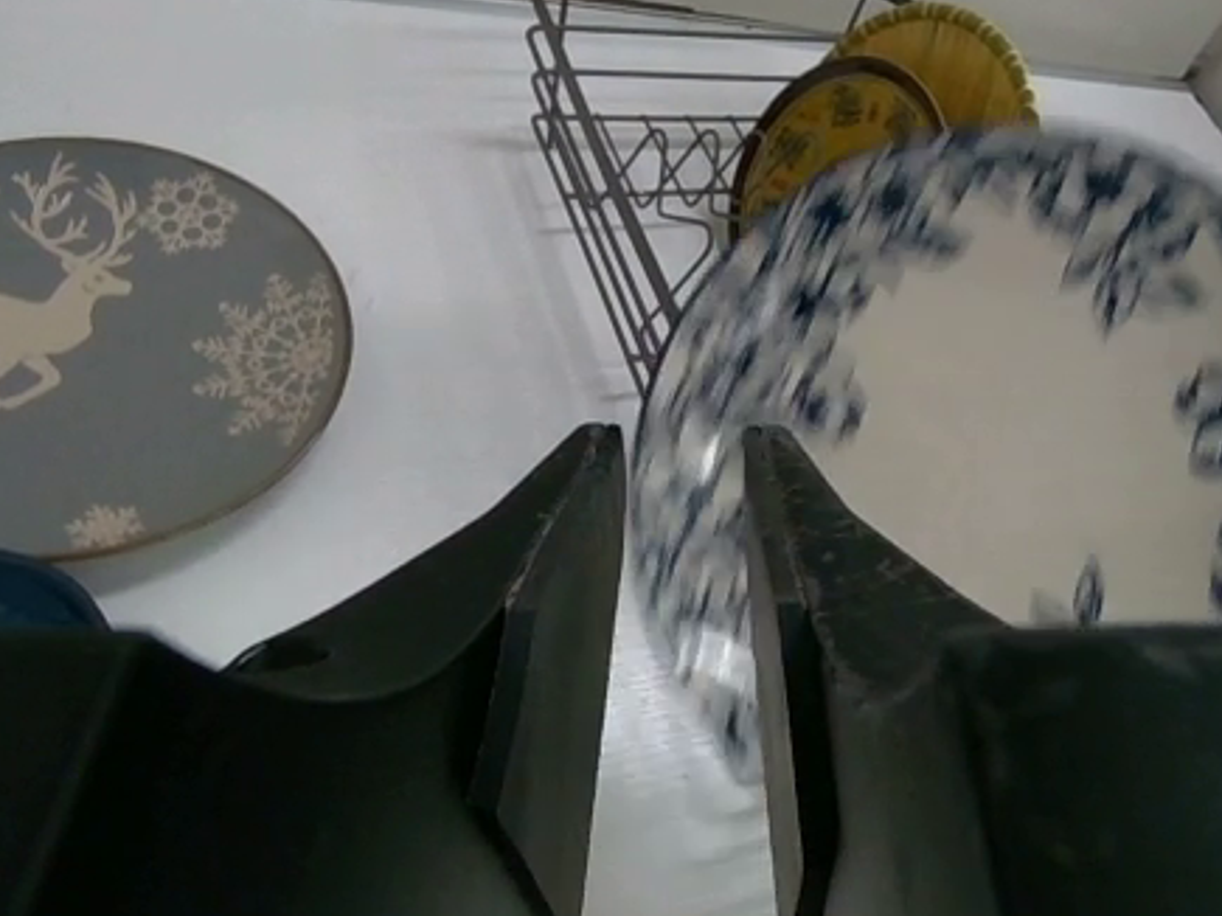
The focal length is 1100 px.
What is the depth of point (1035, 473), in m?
0.32
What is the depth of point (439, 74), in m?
0.64
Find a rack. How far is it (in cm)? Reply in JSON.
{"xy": [630, 37], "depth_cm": 72.7}
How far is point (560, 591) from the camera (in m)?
0.10
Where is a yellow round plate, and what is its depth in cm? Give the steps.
Position in the image: (973, 68)
Endpoints: (930, 92), (976, 14)
Size in the image = √((976 − 930)² + (92 − 14)²) = 91 px
Real size ≈ 4.3 cm
Depth = focal length × real size / size in the image = 1100 × 4.3 / 91 = 52.0 cm
